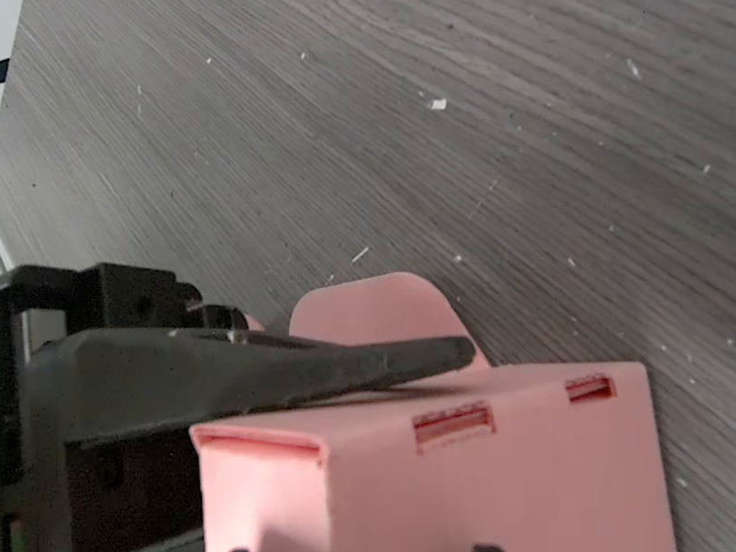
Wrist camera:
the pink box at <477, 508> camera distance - 0.102 metres
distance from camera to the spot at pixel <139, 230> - 0.333 metres
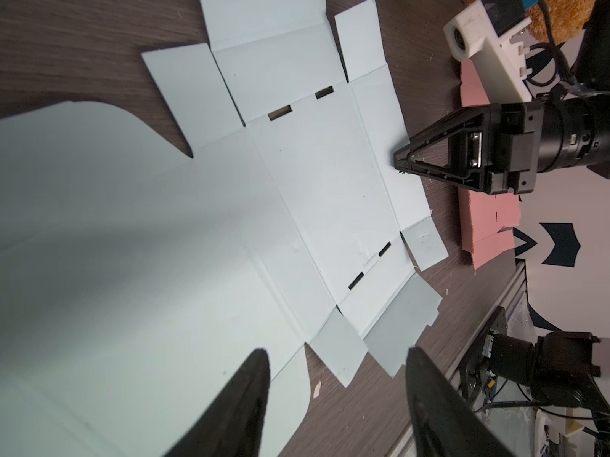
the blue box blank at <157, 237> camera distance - 0.144 metres
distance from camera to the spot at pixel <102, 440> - 0.136 metres
